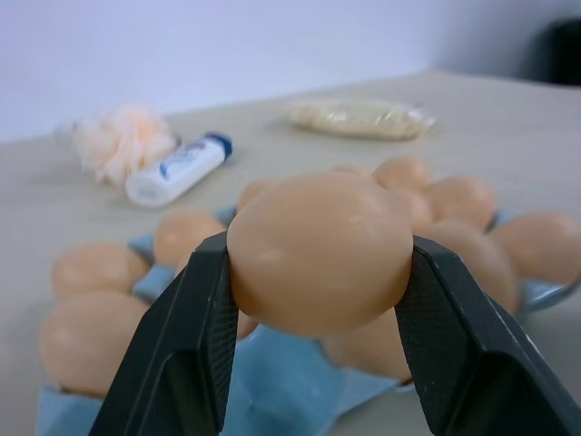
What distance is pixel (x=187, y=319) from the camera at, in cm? 6.5
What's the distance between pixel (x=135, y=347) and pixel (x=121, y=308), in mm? 93
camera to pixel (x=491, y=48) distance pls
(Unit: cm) 85.2
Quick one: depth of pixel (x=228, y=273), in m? 0.083
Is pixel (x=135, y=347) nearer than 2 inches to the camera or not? No.
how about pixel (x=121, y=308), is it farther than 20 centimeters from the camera No.
